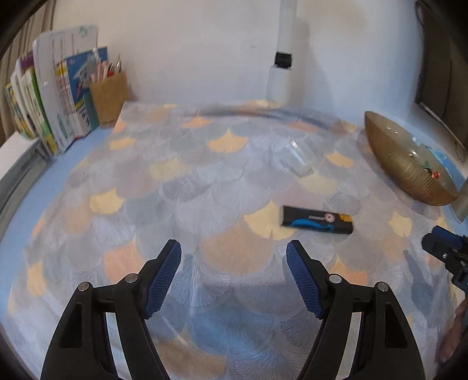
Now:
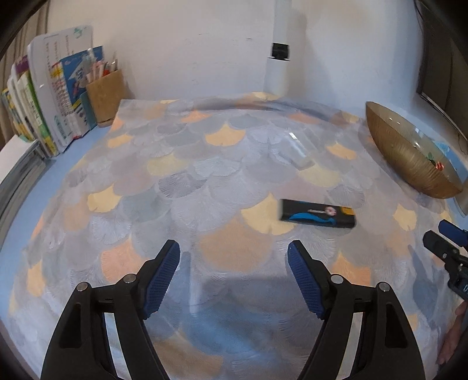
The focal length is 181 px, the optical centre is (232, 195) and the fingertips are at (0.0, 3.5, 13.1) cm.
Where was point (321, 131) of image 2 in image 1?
[320, 140]
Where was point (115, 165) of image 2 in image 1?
[118, 168]
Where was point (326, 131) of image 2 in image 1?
[326, 139]
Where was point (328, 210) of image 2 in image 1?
[327, 217]
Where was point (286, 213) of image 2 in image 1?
[287, 220]
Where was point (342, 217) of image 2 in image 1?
[340, 224]
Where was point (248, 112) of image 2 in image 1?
[250, 119]
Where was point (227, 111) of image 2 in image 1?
[229, 118]
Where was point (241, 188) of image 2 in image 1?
[243, 194]
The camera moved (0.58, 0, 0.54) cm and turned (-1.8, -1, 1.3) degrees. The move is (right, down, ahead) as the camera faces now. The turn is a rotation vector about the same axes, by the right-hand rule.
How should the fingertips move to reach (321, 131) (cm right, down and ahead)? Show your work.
Same point in image 1: (320, 140)
Lens distortion: too large to triangulate
Depth by eye ≈ 25.9 cm
Right of the camera ≈ 14.7 cm
Down from the camera ≈ -10.6 cm
From the fingertips = (right, down, depth) - fingertips = (14.7, -10.6, 25.9) - (0.0, 3.5, 13.1) = (14.7, -14.1, 12.8) cm
Between the fingers? no
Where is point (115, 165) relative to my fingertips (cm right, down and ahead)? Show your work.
Same point in image 1: (118, 168)
Lens distortion: too large to triangulate
Depth by eye ≈ 21.6 cm
Right of the camera ≈ -16.6 cm
Down from the camera ≈ -4.3 cm
From the fingertips = (right, down, depth) - fingertips = (-16.6, -4.3, 21.6) - (0.0, 3.5, 13.1) = (-16.6, -7.8, 8.5) cm
Between the fingers? no
